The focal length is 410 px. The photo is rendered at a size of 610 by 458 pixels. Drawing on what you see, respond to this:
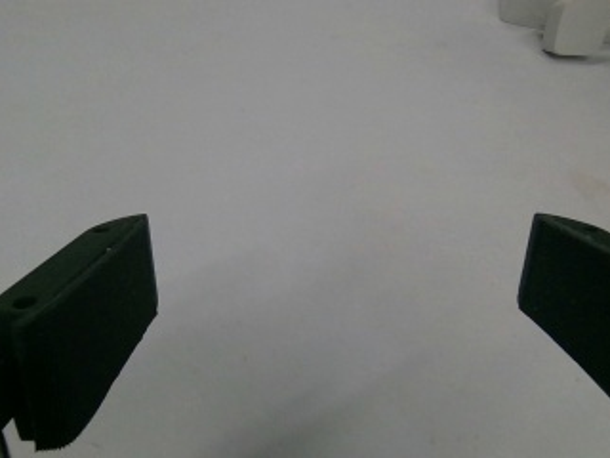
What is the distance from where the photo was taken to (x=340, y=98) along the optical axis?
0.237 m

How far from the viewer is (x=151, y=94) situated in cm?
22.3

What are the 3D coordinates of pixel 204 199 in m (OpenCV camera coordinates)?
(-0.044, -0.013, 0.182)

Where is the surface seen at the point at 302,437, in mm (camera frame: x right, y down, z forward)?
(-1, 65, 127)

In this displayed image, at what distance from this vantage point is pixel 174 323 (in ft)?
0.479

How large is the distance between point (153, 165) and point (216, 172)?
0.029m

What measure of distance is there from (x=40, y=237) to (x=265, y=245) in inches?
3.47

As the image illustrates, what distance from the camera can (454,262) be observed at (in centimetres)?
17.4

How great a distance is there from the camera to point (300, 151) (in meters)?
0.206

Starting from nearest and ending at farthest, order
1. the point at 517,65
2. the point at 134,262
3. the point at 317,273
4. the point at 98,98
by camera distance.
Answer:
the point at 134,262 < the point at 317,273 < the point at 98,98 < the point at 517,65

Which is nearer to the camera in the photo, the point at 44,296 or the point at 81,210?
the point at 44,296

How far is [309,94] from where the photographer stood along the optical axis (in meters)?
0.236

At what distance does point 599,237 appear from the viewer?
81mm

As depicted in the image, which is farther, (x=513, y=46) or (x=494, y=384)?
(x=513, y=46)

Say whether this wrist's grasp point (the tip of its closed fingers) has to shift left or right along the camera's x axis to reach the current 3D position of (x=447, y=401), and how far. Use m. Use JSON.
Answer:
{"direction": "right", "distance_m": 0.036}

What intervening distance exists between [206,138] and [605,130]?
23.2cm

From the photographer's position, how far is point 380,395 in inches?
5.40

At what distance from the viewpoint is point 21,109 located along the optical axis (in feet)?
0.676

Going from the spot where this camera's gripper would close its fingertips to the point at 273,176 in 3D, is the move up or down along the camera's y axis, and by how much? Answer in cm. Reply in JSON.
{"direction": "up", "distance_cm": 3.1}

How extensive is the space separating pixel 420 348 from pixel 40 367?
0.399 ft

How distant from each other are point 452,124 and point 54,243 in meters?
0.206

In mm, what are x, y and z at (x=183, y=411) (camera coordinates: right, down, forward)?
(-38, 57, 129)

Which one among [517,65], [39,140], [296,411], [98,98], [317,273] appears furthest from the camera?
[517,65]

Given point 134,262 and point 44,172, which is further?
point 44,172

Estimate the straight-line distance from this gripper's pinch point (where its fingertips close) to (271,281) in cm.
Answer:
5.5

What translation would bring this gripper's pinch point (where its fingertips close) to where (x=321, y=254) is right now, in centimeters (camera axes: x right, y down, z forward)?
(-0.5, 0.4, 5.7)

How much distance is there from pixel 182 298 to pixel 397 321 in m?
0.080
